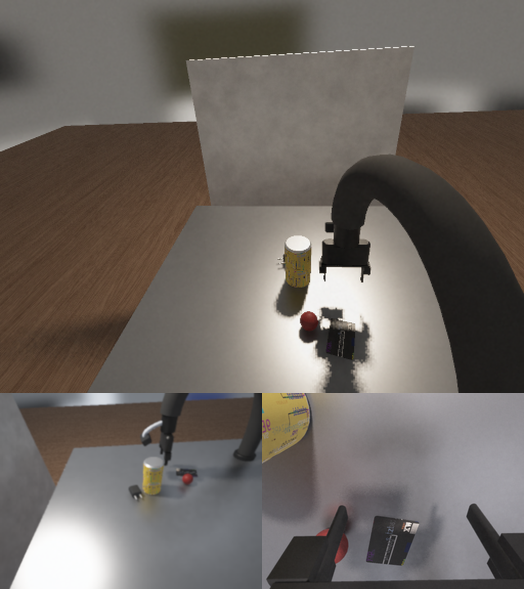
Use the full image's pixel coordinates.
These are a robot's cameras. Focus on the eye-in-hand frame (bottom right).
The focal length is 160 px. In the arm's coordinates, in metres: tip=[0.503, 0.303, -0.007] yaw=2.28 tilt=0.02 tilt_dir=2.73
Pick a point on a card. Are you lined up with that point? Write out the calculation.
Card: at (390, 540)
Where the gripper would land: (400, 471)
Gap right in the picture ≈ -0.011 m
Gap up in the picture ≈ -0.097 m
Picture right, in the arm's axes = (cos(yaw), sin(yaw)) = (cos(2.28), sin(2.28)) = (-0.651, 0.759)
Picture up, in the arm's axes = (-sin(yaw), cos(yaw)) = (-0.759, -0.651)
Move = gap right · picture right + gap up · picture up = -0.011 · (-0.651, 0.759) + (-0.097) · (-0.759, -0.651) = (0.081, 0.055) m
Goal = tip + move = (0.503, 0.303) + (0.081, 0.055) = (0.584, 0.358) m
Distance to move = √(0.081² + 0.055²) = 0.098 m
Lined up (within 0.02 m)? 0.098 ≥ 0.02, so no
